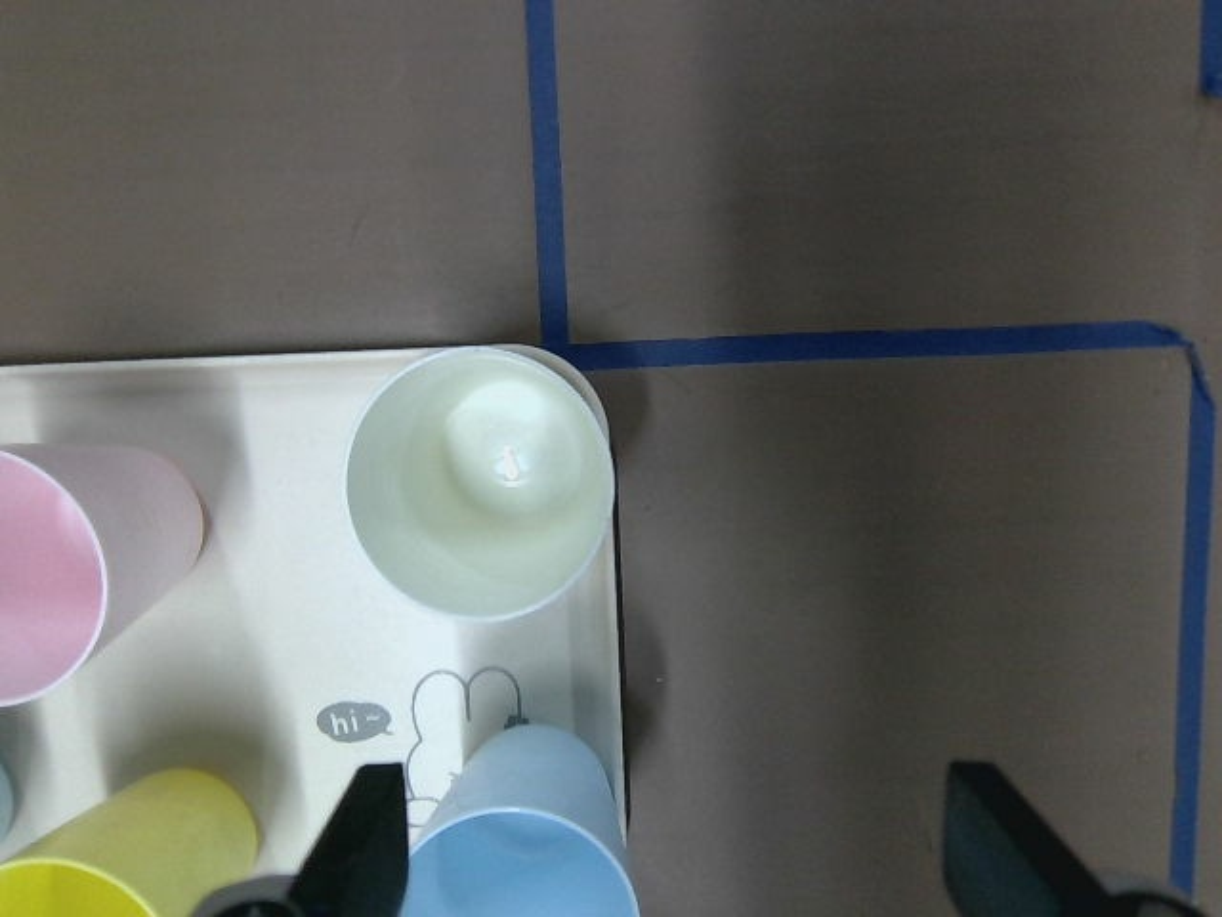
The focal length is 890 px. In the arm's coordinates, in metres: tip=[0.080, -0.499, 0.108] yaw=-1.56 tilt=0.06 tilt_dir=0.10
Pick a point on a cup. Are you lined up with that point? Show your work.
Cup: pixel (100, 520)
Spot straight below the gripper: (660, 625)
Offset right in the image ≈ -0.149 m
Offset up in the image ≈ 0.042 m
Image right, in the arm's axes = (cos(yaw), sin(yaw)) = (cos(-1.56), sin(-1.56)) = (0.011, -1.000)
Image up, in the arm's axes = (-sin(yaw), cos(yaw)) = (1.000, 0.011)
Move = offset right × image right + offset up × image up = -0.149 × (0.011, -1.000) + 0.042 × (1.000, 0.011) = (0.040, 0.149) m
Goal = tip + move = (0.080, -0.499) + (0.040, 0.149) = (0.120, -0.350) m
Length of the move = √(0.040² + 0.149²) = 0.154 m
Lined up (within 0.02 m)? 0.154 ≥ 0.02, so no
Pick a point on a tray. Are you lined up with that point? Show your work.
Tray: pixel (281, 669)
Spot straight below the gripper: (660, 625)
Offset right in the image ≈ -0.120 m
Offset up in the image ≈ -0.012 m
Image right, in the arm's axes = (cos(yaw), sin(yaw)) = (cos(-1.56), sin(-1.56)) = (0.011, -1.000)
Image up, in the arm's axes = (-sin(yaw), cos(yaw)) = (1.000, 0.011)
Move = offset right × image right + offset up × image up = -0.120 × (0.011, -1.000) + (-0.012) × (1.000, 0.011) = (-0.013, 0.120) m
Goal = tip + move = (0.080, -0.499) + (-0.013, 0.120) = (0.067, -0.379) m
Length of the move = √((-0.013)² + 0.120²) = 0.121 m
Lined up (within 0.02 m)? 0.121 ≥ 0.02, so no
